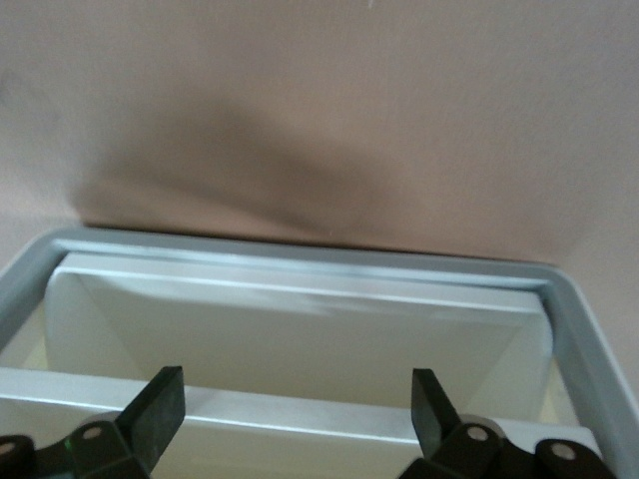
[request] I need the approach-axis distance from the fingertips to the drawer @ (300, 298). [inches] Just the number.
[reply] 1.5
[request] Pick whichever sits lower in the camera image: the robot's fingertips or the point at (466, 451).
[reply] the point at (466, 451)
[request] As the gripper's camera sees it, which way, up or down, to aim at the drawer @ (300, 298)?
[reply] up
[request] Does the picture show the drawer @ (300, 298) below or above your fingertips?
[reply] above
